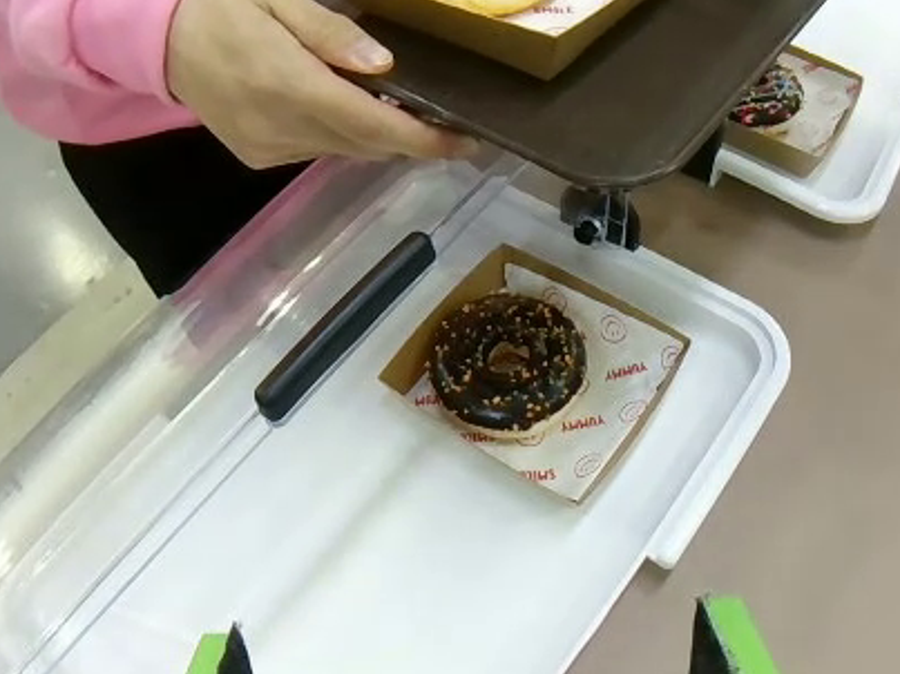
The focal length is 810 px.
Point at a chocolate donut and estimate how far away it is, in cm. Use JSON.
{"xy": [508, 358], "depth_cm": 48.1}
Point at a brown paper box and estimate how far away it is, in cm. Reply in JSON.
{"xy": [403, 369], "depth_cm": 48.2}
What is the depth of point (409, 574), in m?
0.444
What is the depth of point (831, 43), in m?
0.651
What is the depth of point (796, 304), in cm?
51.7
